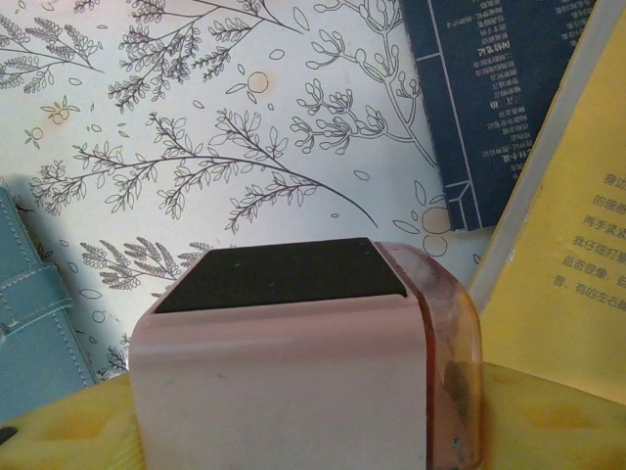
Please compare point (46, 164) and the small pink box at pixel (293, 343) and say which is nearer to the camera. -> The small pink box at pixel (293, 343).
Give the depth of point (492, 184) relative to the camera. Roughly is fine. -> 141mm.
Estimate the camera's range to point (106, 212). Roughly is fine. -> 173mm.
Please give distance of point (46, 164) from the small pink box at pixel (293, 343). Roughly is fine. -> 178mm.
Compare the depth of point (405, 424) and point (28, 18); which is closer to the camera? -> Point (405, 424).
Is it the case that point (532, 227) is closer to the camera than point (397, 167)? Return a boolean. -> True
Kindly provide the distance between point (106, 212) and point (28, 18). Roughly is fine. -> 97mm.
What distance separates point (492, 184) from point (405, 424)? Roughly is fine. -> 108mm.
